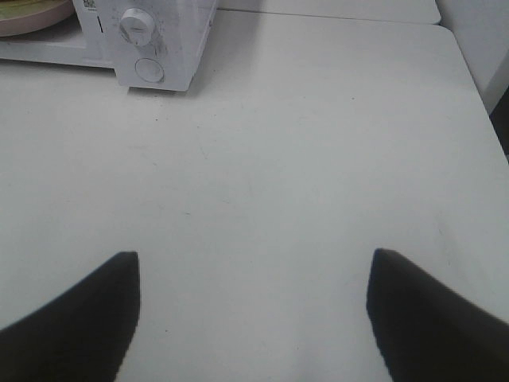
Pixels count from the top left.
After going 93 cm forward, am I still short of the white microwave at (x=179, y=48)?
no
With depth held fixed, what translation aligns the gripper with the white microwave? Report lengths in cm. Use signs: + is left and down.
8.1, -4.5
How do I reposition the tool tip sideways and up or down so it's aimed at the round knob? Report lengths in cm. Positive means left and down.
12.1, -6.8
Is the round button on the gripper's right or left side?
left
